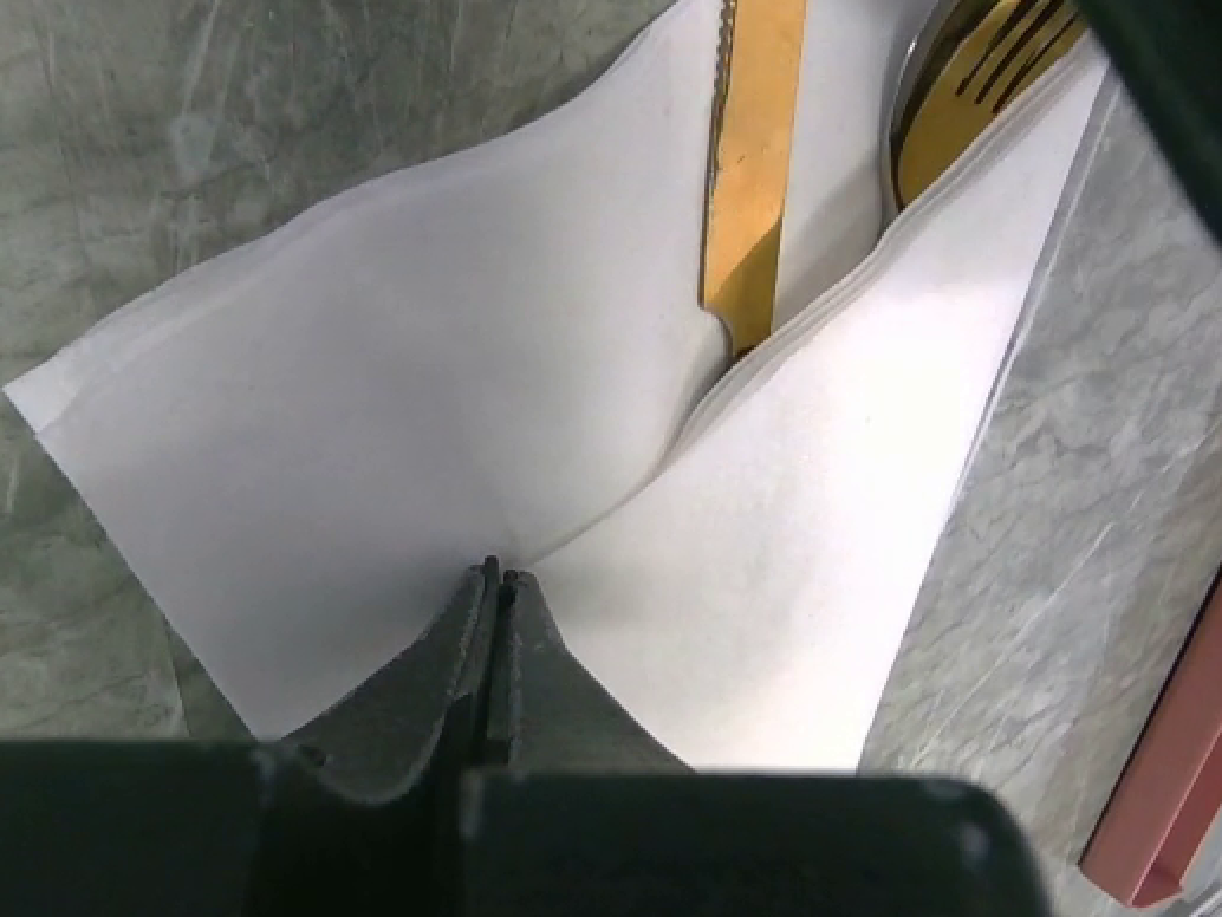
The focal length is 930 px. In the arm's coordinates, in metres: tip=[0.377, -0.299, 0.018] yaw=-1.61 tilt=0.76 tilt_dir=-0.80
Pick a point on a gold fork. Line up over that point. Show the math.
Gold fork: pixel (982, 60)
Spot straight below the gripper: (497, 583)
Gap right in the picture ≈ 0.093 m
Gap up in the picture ≈ 0.083 m
Picture right, in the arm's axes = (cos(yaw), sin(yaw)) = (cos(-1.61), sin(-1.61)) = (-0.039, -0.999)
Picture up, in the arm's axes = (-sin(yaw), cos(yaw)) = (0.999, -0.039)
Move = gap right × picture right + gap up × picture up = 0.093 × (-0.039, -0.999) + 0.083 × (0.999, -0.039) = (0.079, -0.096) m
New position = tip + move = (0.377, -0.299) + (0.079, -0.096) = (0.456, -0.395) m
Distance to move = √(0.079² + (-0.096)²) = 0.124 m
Already lined up (within 0.02 m)? 0.124 ≥ 0.02, so no
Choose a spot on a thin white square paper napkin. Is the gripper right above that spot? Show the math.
Thin white square paper napkin: pixel (405, 379)
Spot straight below the gripper: (497, 583)
Gap right in the picture ≈ -0.014 m
Gap up in the picture ≈ 0.036 m
Picture right, in the arm's axes = (cos(yaw), sin(yaw)) = (cos(-1.61), sin(-1.61)) = (-0.039, -0.999)
Picture up, in the arm's axes = (-sin(yaw), cos(yaw)) = (0.999, -0.039)
Move = gap right × picture right + gap up × picture up = -0.014 × (-0.039, -0.999) + 0.036 × (0.999, -0.039) = (0.037, 0.013) m
New position = tip + move = (0.377, -0.299) + (0.037, 0.013) = (0.414, -0.286) m
Distance to move = √(0.037² + 0.013²) = 0.039 m
Lined up (within 0.02 m)? 0.039 ≥ 0.02, so no
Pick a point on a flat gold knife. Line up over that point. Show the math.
Flat gold knife: pixel (757, 119)
Spot straight below the gripper: (497, 583)
Gap right in the picture ≈ 0.045 m
Gap up in the picture ≈ 0.072 m
Picture right, in the arm's axes = (cos(yaw), sin(yaw)) = (cos(-1.61), sin(-1.61)) = (-0.039, -0.999)
Picture up, in the arm's axes = (-sin(yaw), cos(yaw)) = (0.999, -0.039)
Move = gap right × picture right + gap up × picture up = 0.045 × (-0.039, -0.999) + 0.072 × (0.999, -0.039) = (0.070, -0.048) m
New position = tip + move = (0.377, -0.299) + (0.070, -0.048) = (0.447, -0.347) m
Distance to move = √(0.070² + (-0.048)²) = 0.085 m
Already lined up (within 0.02 m)? 0.085 ≥ 0.02, so no
